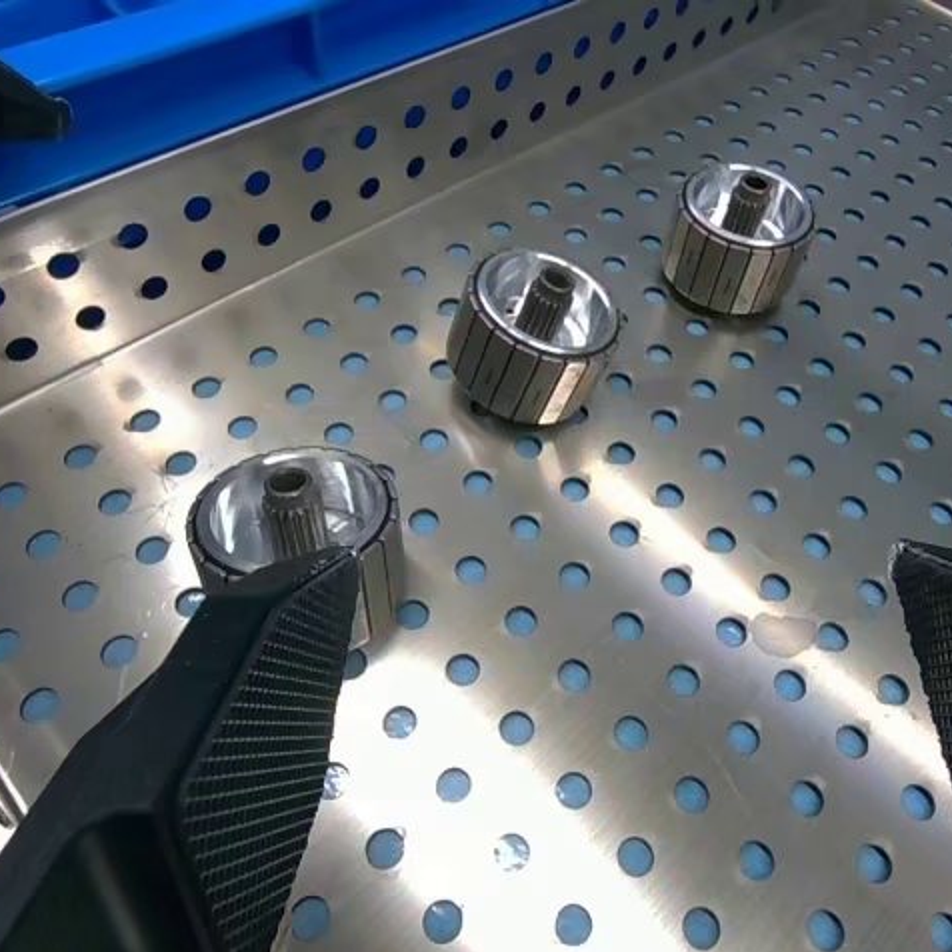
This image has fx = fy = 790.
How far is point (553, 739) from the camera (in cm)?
16.0
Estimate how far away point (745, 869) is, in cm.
15.1
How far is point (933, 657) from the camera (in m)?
0.094
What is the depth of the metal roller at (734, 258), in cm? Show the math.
True size ~ 4.1 cm
Opposite edges: (722, 313), (756, 169)
Size in pixels = sqrt((756 - 722)**2 + (313 - 169)**2) = 148 px
Depth = focal length * true size / size in pixels = 790 * 4.1 / 148 = 21.9 cm
